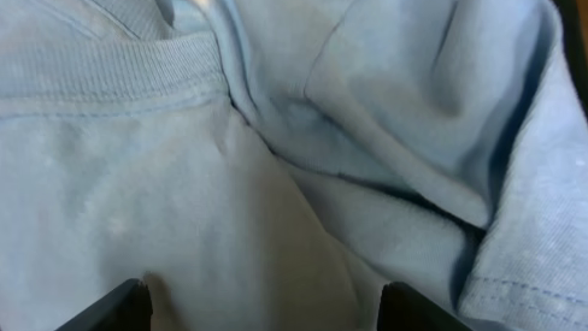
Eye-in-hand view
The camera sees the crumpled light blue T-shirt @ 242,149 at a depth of 11.1 cm.
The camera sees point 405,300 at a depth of 8.4 cm.
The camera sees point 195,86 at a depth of 11.3 cm.
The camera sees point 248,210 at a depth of 10.5 cm.
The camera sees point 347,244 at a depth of 11.7 cm.
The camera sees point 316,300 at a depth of 10.2 cm.
